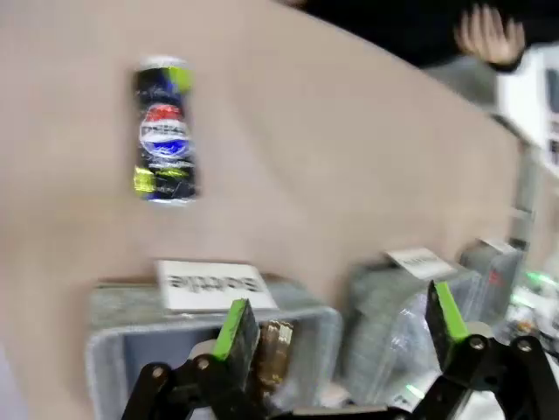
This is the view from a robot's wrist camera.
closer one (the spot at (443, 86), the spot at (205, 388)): The spot at (205, 388)
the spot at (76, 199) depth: 26.7 centimeters
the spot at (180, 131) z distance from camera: 26.7 centimeters
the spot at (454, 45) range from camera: 44.6 centimeters
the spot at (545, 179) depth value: 133.9 centimeters
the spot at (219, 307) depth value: 28.5 centimeters
